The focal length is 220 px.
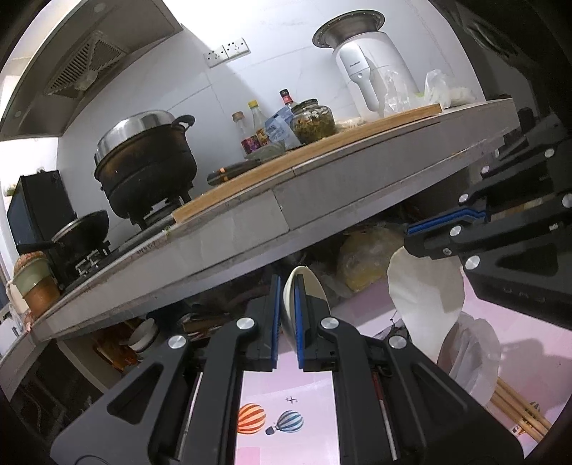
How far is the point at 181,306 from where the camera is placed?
30.07 inches

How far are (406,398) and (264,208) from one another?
24.0 cm

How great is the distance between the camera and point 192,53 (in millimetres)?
636

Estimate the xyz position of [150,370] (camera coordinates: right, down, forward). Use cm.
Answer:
(-4.6, 4.8, 5.2)

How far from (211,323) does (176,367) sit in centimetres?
60.0

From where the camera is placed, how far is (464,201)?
0.094 metres

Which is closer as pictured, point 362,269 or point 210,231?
point 210,231

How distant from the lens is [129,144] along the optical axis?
1.217ft

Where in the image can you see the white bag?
(477, 356)

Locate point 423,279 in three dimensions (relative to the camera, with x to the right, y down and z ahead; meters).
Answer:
(0.106, 0.041, 0.145)

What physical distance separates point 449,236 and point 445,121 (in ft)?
0.921

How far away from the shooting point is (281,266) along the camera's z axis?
0.775 metres

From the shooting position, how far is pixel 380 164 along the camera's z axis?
0.845 ft

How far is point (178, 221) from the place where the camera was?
268mm

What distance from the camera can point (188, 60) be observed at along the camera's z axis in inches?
25.38

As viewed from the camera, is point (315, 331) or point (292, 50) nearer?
point (315, 331)

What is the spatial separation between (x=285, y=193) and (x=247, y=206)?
49 millimetres

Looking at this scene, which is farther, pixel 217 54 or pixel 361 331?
pixel 217 54
